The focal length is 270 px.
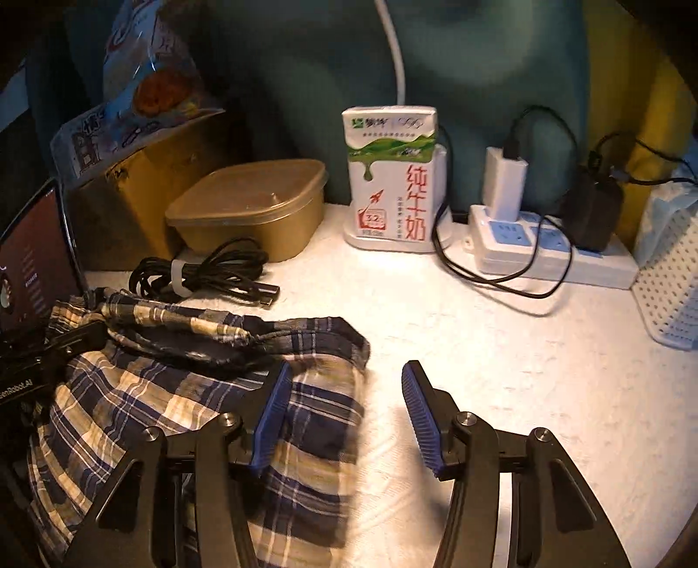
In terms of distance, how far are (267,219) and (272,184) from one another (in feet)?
0.174

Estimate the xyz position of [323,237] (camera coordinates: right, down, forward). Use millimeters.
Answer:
(-23, -58, 253)

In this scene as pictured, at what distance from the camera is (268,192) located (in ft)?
0.701

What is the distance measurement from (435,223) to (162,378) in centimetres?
22.7

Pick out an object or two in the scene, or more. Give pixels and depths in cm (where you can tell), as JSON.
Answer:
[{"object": "milk carton", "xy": [390, 174], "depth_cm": 18.0}, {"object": "perforated white basket", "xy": [672, 288]}, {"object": "coiled black cable", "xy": [204, 275]}, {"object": "power strip", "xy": [545, 253], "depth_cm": 16.9}, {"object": "brown lidded container", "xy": [253, 205], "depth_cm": 20.2}]

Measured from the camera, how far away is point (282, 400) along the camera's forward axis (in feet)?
0.318

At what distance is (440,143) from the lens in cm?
20.3

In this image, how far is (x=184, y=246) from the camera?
0.271 m

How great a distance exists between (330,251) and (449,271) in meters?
0.105

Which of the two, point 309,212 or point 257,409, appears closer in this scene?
point 257,409

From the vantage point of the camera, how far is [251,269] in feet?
0.702

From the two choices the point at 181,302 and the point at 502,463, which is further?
the point at 181,302

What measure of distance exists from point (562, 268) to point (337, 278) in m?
0.191

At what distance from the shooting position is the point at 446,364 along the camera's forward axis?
0.502ft

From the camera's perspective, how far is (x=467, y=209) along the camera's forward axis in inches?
9.45

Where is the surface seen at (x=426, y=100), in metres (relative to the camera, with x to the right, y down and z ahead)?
(0.067, -0.166, 0.173)

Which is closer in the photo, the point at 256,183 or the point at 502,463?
the point at 502,463

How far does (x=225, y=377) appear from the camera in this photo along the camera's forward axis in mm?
124
